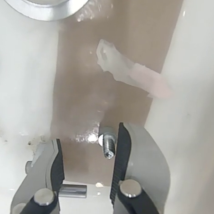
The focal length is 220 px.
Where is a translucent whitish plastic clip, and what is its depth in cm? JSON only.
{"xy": [130, 70], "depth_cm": 12.3}
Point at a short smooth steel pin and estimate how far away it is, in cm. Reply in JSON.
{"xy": [73, 190], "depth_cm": 16.5}
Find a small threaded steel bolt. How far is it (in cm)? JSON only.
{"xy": [107, 144], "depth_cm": 14.0}
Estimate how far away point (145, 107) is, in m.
0.136
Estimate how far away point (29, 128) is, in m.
0.151
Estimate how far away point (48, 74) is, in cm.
12.8
